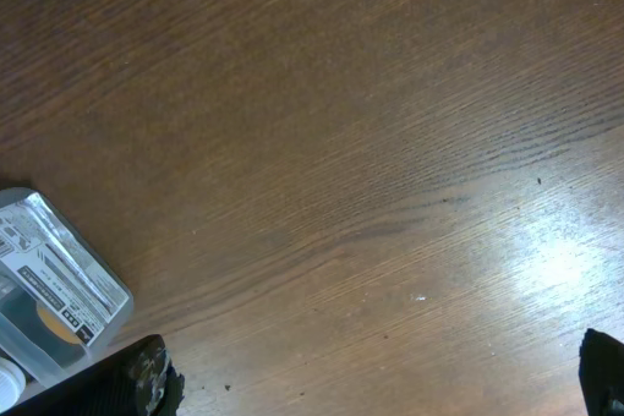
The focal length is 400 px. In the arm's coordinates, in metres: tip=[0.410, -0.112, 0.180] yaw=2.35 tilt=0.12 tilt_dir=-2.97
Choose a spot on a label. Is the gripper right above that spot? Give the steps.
Label: pixel (52, 263)
Going straight down, the gripper lands at: (342, 174)
Offset right in the image: about -0.174 m
Offset up in the image: about -0.043 m
Image right, in the arm's axes = (cos(yaw), sin(yaw)) = (cos(2.35), sin(2.35)) = (-0.703, 0.711)
Image up, in the arm's axes = (-sin(yaw), cos(yaw)) = (-0.711, -0.703)
Move = offset right * image right + offset up * image up = -0.174 * (-0.703, 0.711) + (-0.043) * (-0.711, -0.703) = (0.153, -0.093) m
Goal = tip + move = (0.410, -0.112) + (0.153, -0.093) = (0.563, -0.205) m
Distance to move = sqrt(0.153^2 + (-0.093)^2) = 0.179 m
Lined up (within 0.02 m)? 0.179 >= 0.02, so no
